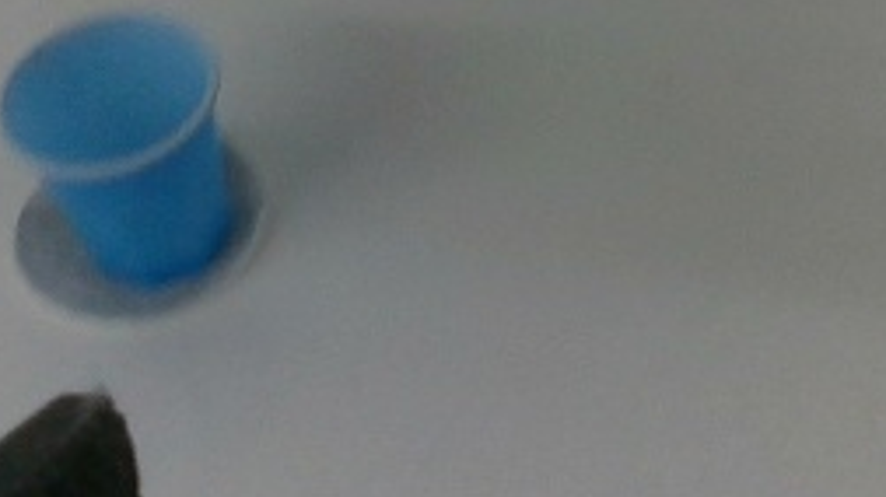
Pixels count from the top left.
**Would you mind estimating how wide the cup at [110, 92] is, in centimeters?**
6.1

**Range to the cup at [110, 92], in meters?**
0.544

